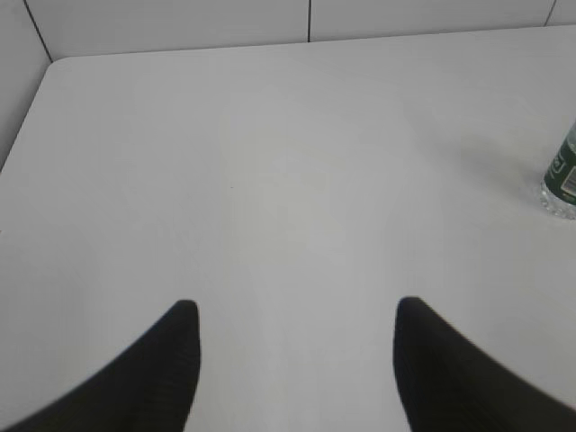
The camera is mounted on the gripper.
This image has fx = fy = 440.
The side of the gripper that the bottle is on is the right.
